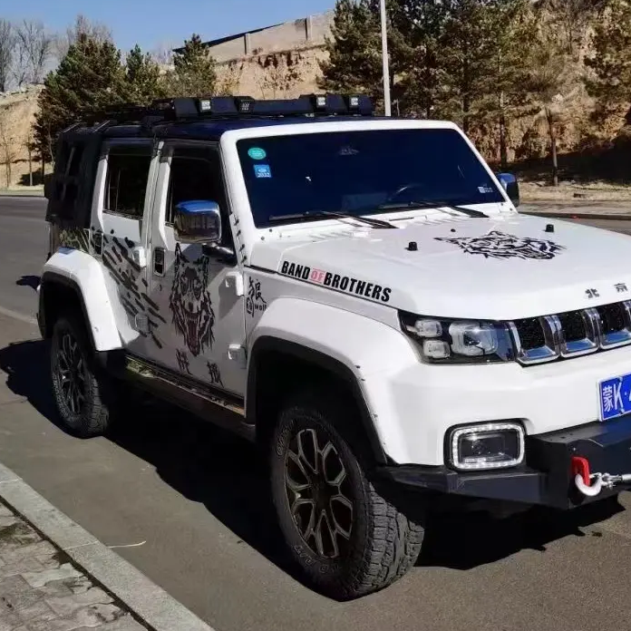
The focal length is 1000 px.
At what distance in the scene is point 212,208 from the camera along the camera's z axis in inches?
179

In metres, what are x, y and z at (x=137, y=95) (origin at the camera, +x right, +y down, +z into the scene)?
(-9.63, -11.91, 54.39)

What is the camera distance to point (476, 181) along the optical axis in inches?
213

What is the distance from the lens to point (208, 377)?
4920 millimetres

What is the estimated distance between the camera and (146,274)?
5.50 meters

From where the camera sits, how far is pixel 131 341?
581 centimetres

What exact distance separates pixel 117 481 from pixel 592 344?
3.08m

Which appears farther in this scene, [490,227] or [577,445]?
[490,227]

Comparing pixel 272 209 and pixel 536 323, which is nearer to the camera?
pixel 536 323

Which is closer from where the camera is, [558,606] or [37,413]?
[558,606]

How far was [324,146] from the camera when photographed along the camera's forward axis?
503 centimetres

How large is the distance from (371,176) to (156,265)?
4.11 feet

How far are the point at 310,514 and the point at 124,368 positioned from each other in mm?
2089

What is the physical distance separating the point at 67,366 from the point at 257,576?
2.78m

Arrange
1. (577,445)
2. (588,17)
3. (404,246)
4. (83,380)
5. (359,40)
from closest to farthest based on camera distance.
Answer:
1. (577,445)
2. (404,246)
3. (83,380)
4. (359,40)
5. (588,17)

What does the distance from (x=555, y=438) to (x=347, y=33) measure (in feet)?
121

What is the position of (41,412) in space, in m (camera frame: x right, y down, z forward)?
(-1.98, 0.70, 7.43)

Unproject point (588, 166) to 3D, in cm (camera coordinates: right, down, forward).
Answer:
(1034, -564, 3719)

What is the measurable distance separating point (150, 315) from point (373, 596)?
2140 mm

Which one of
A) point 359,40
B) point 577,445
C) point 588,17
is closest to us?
point 577,445

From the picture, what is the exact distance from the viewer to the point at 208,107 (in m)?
5.64

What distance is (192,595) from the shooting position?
167 inches

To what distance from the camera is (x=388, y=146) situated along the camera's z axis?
5.20 metres
